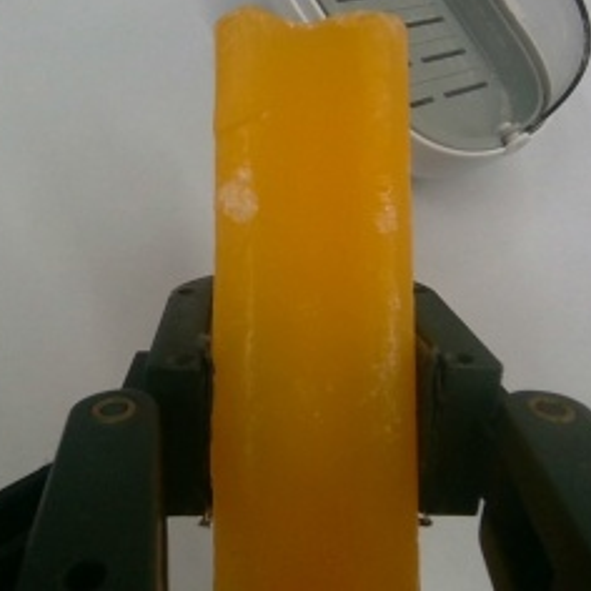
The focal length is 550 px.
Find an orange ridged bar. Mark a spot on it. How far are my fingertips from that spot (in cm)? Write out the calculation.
Where the fingertips would meet: pixel (295, 321), depth: about 11.2 cm
Orange ridged bar: pixel (314, 319), depth: about 8.0 cm
Forward = object depth - fingertip depth = 8.0 - 11.2 = -3.2 cm
Right of the fingertips: about 0.0 cm
Down from the fingertips: about -0.2 cm
Total distance = sqrt(forward^2 + right^2 + down^2) = sqrt((-3.2)^2 + 0.0^2 + (-0.2)^2) = 3.2 cm
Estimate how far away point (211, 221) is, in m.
0.219
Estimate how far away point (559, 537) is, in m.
0.053
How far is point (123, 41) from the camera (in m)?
0.235
